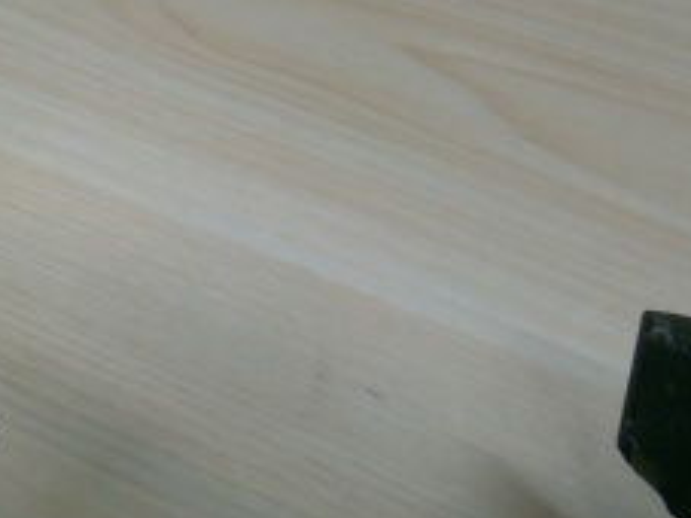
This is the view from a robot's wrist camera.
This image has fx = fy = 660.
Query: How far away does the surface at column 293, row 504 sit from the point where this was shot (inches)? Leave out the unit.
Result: 4.2
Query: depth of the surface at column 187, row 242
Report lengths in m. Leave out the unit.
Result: 0.129
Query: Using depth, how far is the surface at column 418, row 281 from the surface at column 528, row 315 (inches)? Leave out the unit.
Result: 0.8
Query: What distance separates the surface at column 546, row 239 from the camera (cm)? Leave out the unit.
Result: 14.1
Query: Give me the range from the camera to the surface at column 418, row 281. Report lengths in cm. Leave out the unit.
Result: 13.2
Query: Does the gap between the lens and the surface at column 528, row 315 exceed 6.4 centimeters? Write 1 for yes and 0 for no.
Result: 1
